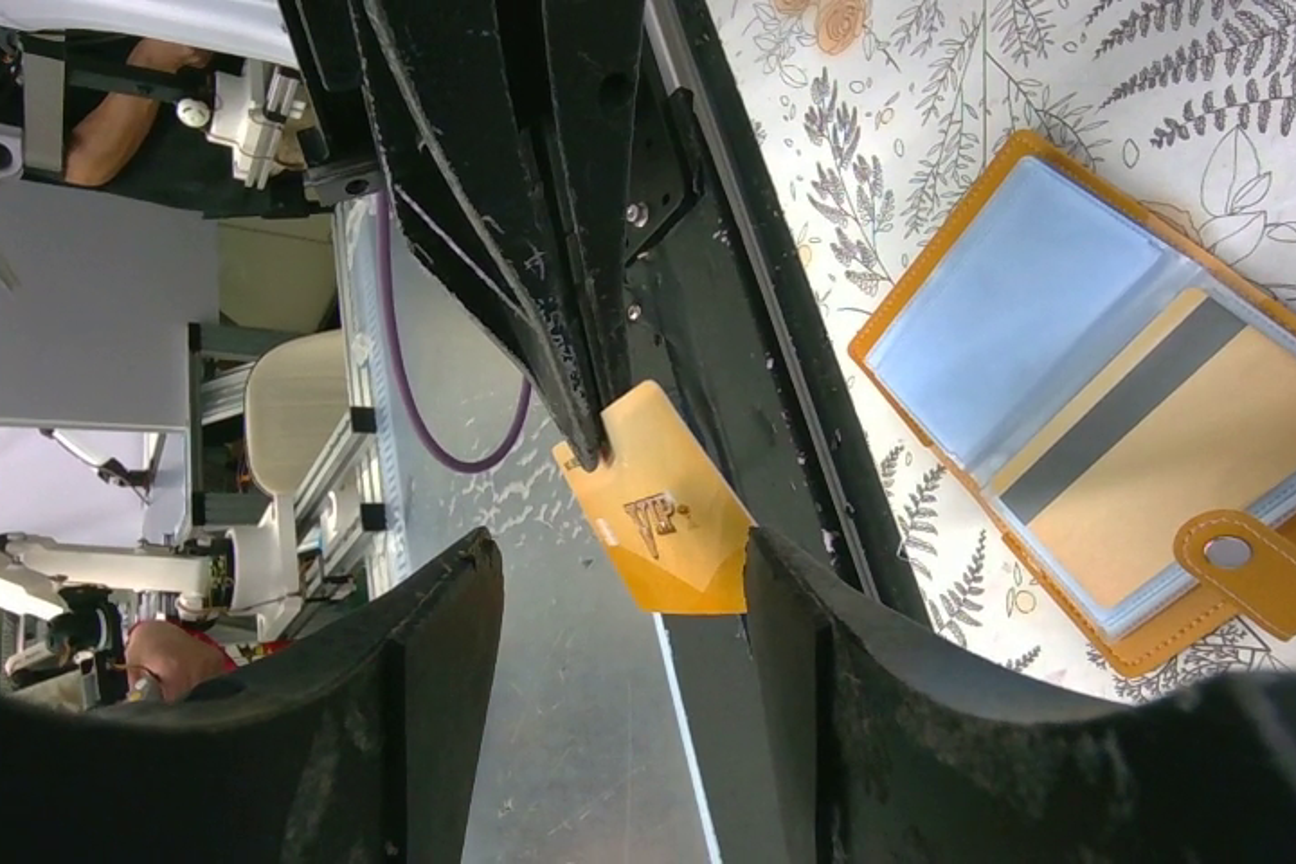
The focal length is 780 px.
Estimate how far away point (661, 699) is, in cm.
41.8
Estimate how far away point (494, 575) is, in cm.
13.7
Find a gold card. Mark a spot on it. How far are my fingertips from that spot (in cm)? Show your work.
Where the fingertips would meet: pixel (624, 537), depth ≈ 14.9 cm
Gold card: pixel (666, 513), depth ≈ 17.8 cm
Forward = object depth − fingertip depth = 17.8 − 14.9 = 2.9 cm
Right of the fingertips ≈ 1.0 cm
Down from the fingertips ≈ -0.2 cm
Distance = √(forward² + right² + down²) = √(2.9² + 1.0² + (-0.2)²) = 3.1 cm
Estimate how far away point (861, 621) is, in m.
0.09
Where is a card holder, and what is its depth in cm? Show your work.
Position in the image: (1133, 404)
Opposite edges: (1029, 564), (1245, 283)
Size in pixels = √((1245 − 1029)² + (564 − 283)²) = 354 px
Physical size ≈ 10.2 cm
Distance from the camera = focal length × physical size / size in pixels = 780 × 10.2 / 354 = 22.5 cm
